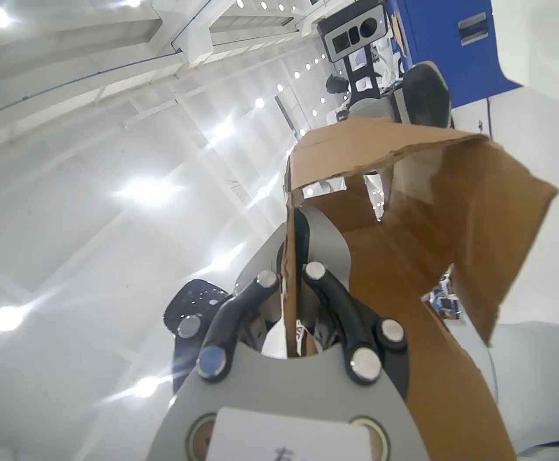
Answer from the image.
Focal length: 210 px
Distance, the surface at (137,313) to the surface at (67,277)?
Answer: 113.2 centimetres.
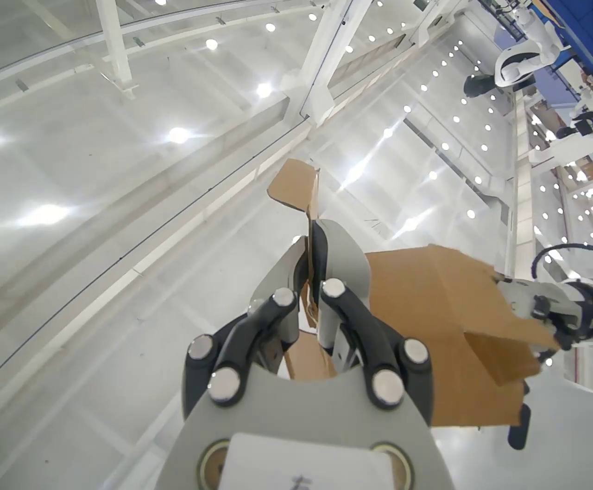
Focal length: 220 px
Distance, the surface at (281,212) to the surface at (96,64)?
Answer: 390.4 centimetres.
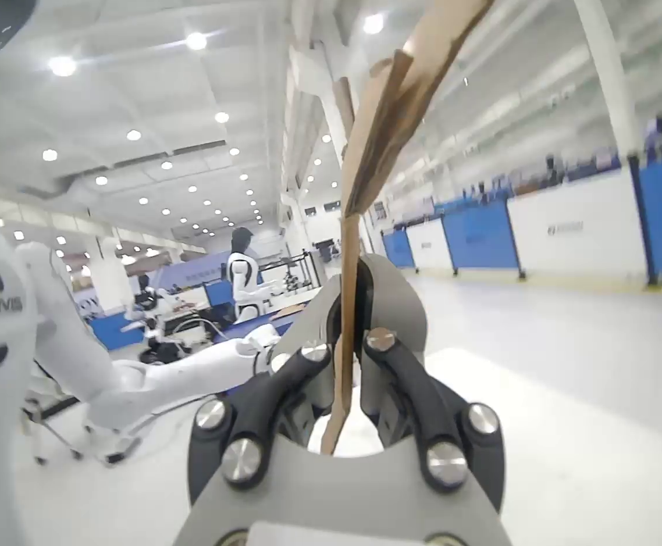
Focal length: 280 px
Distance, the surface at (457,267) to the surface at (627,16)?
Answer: 382.9 centimetres.
